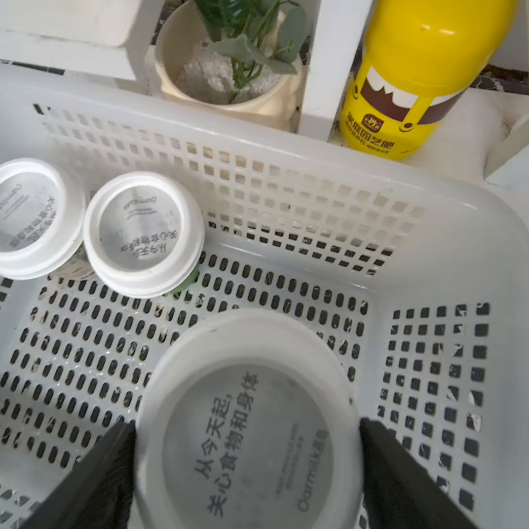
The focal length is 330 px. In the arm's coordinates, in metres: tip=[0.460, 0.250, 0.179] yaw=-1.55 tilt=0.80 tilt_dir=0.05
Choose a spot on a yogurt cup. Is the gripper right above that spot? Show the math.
Yogurt cup: pixel (250, 466)
Spot straight below the gripper: (250, 438)
Offset right in the image ≈ 0.001 m
Offset up in the image ≈ -0.004 m
Image right, in the arm's axes = (cos(yaw), sin(yaw)) = (cos(-1.55), sin(-1.55)) = (0.021, -1.000)
Image up, in the arm's axes = (-sin(yaw), cos(yaw)) = (1.000, 0.021)
Move = offset right × image right + offset up × image up = 0.001 × (0.021, -1.000) + (-0.004) × (1.000, 0.021) = (-0.004, -0.001) m
Target = tip + move = (0.460, 0.250) + (-0.004, -0.001) = (0.456, 0.249) m
Distance to move = √((-0.004)² + (-0.001)²) = 0.004 m
Lined up (within 0.02 m)? 0.004 < 0.02, so yes
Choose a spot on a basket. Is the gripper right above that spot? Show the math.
Basket: pixel (455, 205)
Spot straight below the gripper: (250, 438)
Offset right in the image ≈ 0.107 m
Offset up in the image ≈ 0.096 m
Image right, in the arm's axes = (cos(yaw), sin(yaw)) = (cos(-1.55), sin(-1.55)) = (0.021, -1.000)
Image up, in the arm's axes = (-sin(yaw), cos(yaw)) = (1.000, 0.021)
Move = offset right × image right + offset up × image up = 0.107 × (0.021, -1.000) + 0.096 × (1.000, 0.021) = (0.098, -0.105) m
Target = tip + move = (0.460, 0.250) + (0.098, -0.105) = (0.558, 0.145) m
Distance to move = √(0.098² + (-0.105)²) = 0.144 m
Lined up (within 0.02 m)? 0.144 ≥ 0.02, so no
